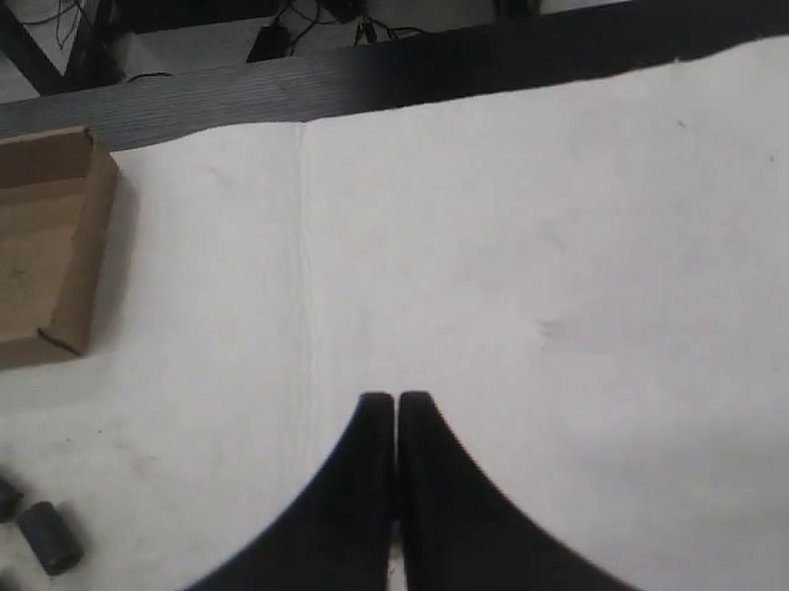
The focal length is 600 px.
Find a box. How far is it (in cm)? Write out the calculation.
Pixel: (49, 246)
Edge pixels: (59, 129), (59, 361)
Size in the image = 361 - 129 = 232 px
Physical size ≈ 15.8 cm
Distance = focal length · physical size / size in the image = 600 · 15.8 / 232 = 40.9 cm
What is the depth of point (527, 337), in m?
0.33
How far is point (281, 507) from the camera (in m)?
0.31
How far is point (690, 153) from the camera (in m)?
0.37
